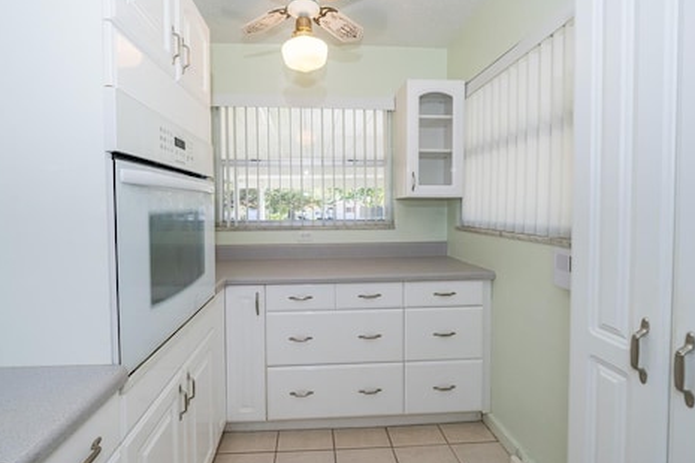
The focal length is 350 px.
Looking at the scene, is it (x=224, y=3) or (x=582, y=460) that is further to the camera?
(x=224, y=3)

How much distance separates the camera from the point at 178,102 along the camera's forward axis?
1146 mm

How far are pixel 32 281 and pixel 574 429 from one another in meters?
1.56

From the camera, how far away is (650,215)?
86 cm

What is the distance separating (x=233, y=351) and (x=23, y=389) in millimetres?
1238

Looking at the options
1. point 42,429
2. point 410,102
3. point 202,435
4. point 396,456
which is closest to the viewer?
point 42,429

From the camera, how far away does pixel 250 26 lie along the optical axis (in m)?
1.64

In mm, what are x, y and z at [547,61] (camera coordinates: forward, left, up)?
(1489, -839, 724)

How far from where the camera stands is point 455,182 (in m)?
2.30

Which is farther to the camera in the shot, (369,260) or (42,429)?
(369,260)

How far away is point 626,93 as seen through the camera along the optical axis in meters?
0.91

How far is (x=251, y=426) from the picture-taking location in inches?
78.5

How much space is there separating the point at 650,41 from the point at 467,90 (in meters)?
1.45

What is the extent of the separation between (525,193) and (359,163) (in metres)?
1.25

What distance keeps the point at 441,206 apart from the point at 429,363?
1.18 metres

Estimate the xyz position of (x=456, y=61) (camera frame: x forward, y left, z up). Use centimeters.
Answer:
(240, -74, 118)

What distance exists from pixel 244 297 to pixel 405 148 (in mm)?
1376

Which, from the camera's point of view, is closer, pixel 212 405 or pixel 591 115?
pixel 591 115

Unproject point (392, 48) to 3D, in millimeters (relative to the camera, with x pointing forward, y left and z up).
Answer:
(2538, -322, 1370)

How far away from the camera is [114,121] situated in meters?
0.77

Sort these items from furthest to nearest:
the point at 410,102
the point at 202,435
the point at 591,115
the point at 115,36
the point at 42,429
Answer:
1. the point at 410,102
2. the point at 202,435
3. the point at 591,115
4. the point at 115,36
5. the point at 42,429

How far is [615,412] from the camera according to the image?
39.4 inches

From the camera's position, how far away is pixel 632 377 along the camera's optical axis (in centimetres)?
94
